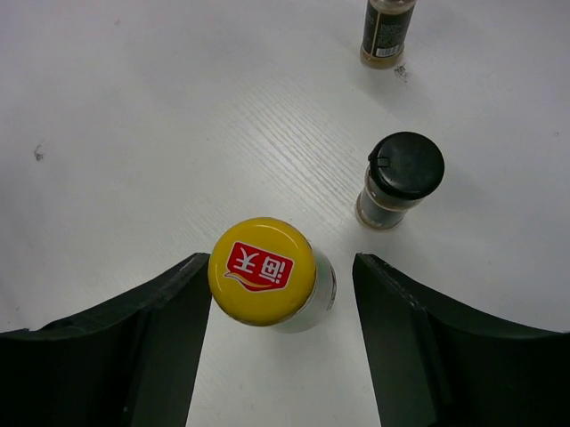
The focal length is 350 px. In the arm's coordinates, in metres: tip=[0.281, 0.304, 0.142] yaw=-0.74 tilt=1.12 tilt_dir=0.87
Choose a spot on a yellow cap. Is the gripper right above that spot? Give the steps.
Yellow cap: at (262, 269)
Going straight down, the gripper lands at: (281, 261)
Offset right in the image ~ -0.002 m
Offset up in the image ~ -0.008 m
Image right, in the arm's axes = (cos(yaw), sin(yaw)) = (cos(-0.74), sin(-0.74)) = (0.738, -0.674)
Image up, in the arm's axes = (-sin(yaw), cos(yaw)) = (0.674, 0.738)
Move = offset right * image right + offset up * image up = -0.002 * (0.738, -0.674) + (-0.008) * (0.674, 0.738) = (-0.007, -0.005) m
Goal = tip + move = (0.281, 0.304) + (-0.007, -0.005) = (0.274, 0.299) m
Length of the move = sqrt((-0.007)**2 + (-0.005)**2) = 0.009 m
Lined up (within 0.02 m)? 0.009 < 0.02, so yes
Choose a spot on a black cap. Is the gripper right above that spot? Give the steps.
Black cap: at (406, 160)
Going straight down, the gripper lands at: (281, 261)
Offset right in the image ~ 0.066 m
Offset up in the image ~ 0.059 m
Image right, in the arm's axes = (cos(yaw), sin(yaw)) = (cos(-0.74), sin(-0.74)) = (0.738, -0.674)
Image up, in the arm's axes = (-sin(yaw), cos(yaw)) = (0.674, 0.738)
Move = offset right * image right + offset up * image up = 0.066 * (0.738, -0.674) + 0.059 * (0.674, 0.738) = (0.088, -0.001) m
Goal = tip + move = (0.281, 0.304) + (0.088, -0.001) = (0.369, 0.303) m
Length of the move = sqrt(0.088**2 + (-0.001)**2) = 0.088 m
Lined up (within 0.02 m)? 0.088 >= 0.02, so no
